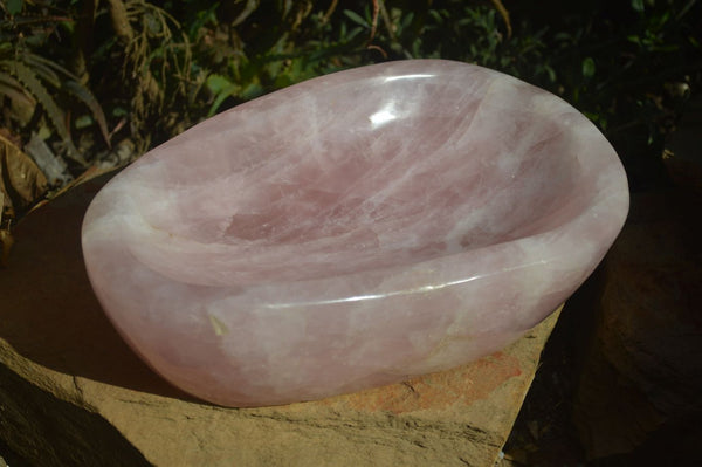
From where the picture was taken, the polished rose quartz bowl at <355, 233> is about 65 cm away.
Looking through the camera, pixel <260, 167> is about 67 cm away.
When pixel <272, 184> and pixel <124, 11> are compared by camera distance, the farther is pixel <124, 11>.
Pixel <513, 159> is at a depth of 67 cm.
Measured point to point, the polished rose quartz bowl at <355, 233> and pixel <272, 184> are 6 cm apart.
